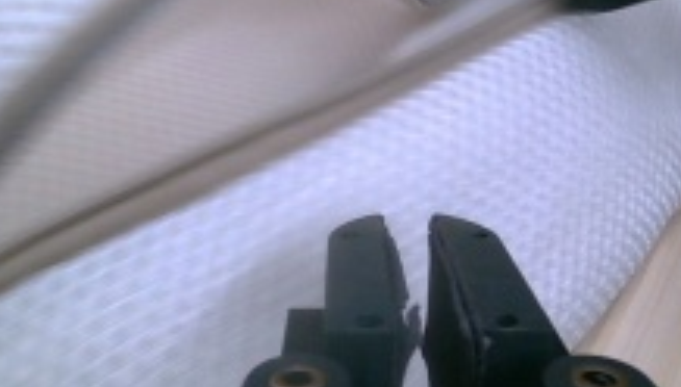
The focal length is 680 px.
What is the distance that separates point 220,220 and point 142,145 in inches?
1.00

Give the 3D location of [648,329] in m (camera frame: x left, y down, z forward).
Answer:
(-0.078, 0.035, 0.170)

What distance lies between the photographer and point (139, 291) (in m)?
0.113

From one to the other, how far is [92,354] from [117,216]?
3.1 cm

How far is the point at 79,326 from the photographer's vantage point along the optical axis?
10.5 cm

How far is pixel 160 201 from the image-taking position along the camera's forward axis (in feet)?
0.431

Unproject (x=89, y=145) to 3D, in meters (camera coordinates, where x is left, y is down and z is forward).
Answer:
(0.049, -0.009, 0.133)

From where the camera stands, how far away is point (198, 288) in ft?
0.388

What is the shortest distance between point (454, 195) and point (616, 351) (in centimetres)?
5.8

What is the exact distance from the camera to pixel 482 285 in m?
0.081

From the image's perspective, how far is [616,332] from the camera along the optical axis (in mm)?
166

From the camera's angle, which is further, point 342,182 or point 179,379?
point 342,182

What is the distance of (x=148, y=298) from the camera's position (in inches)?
4.45

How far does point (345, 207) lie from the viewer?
0.466ft

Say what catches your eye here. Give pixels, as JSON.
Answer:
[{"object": "mesh", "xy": [67, 45]}]
